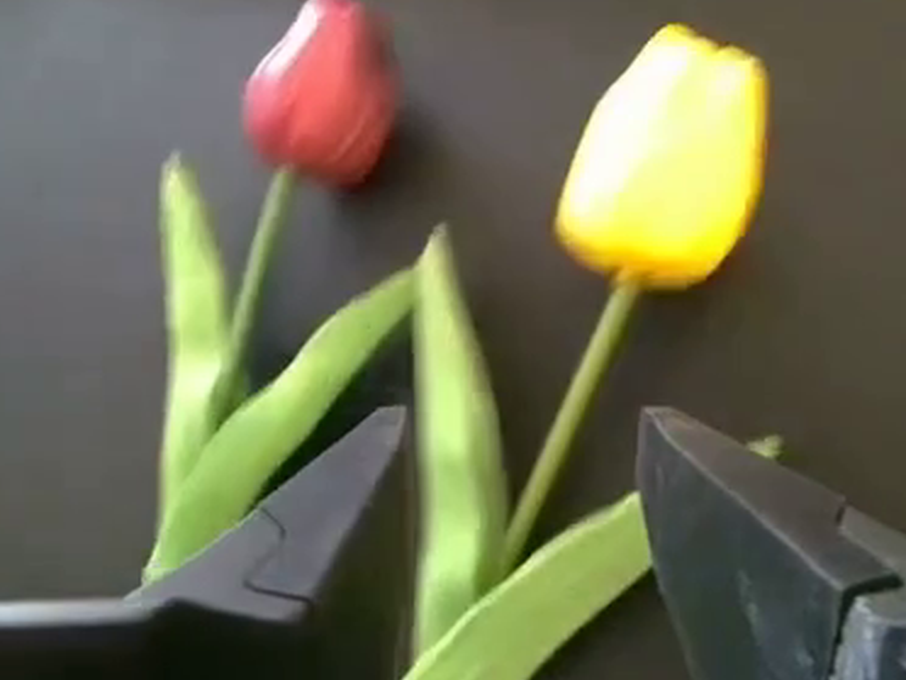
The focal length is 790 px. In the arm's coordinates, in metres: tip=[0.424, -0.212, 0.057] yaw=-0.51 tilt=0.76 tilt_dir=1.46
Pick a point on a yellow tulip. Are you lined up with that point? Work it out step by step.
Yellow tulip: pixel (663, 154)
Spot straight below the gripper: (622, 485)
Gap right in the picture ≈ 0.016 m
Gap up in the picture ≈ 0.057 m
Picture right, in the arm's axes = (cos(yaw), sin(yaw)) = (cos(-0.51), sin(-0.51)) = (0.873, -0.488)
Picture up, in the arm's axes = (-sin(yaw), cos(yaw)) = (0.488, 0.873)
Move = gap right · picture right + gap up · picture up = 0.016 · (0.873, -0.488) + 0.057 · (0.488, 0.873) = (0.042, 0.042) m
Goal = tip + move = (0.424, -0.212) + (0.042, 0.042) = (0.466, -0.170) m
Distance to move = √(0.042² + 0.042²) = 0.059 m
Lined up (within 0.02 m)? 0.059 ≥ 0.02, so no
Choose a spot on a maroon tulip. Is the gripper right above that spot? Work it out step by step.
Maroon tulip: pixel (322, 86)
Spot straight below the gripper: (622, 485)
Gap right in the picture ≈ -0.059 m
Gap up in the picture ≈ 0.089 m
Picture right, in the arm's axes = (cos(yaw), sin(yaw)) = (cos(-0.51), sin(-0.51)) = (0.873, -0.488)
Picture up, in the arm's axes = (-sin(yaw), cos(yaw)) = (0.488, 0.873)
Move = gap right · picture right + gap up · picture up = -0.059 · (0.873, -0.488) + 0.089 · (0.488, 0.873) = (-0.008, 0.106) m
Goal = tip + move = (0.424, -0.212) + (-0.008, 0.106) = (0.416, -0.106) m
Distance to move = √((-0.008)² + 0.106²) = 0.106 m
Lined up (within 0.02 m)? 0.106 ≥ 0.02, so no
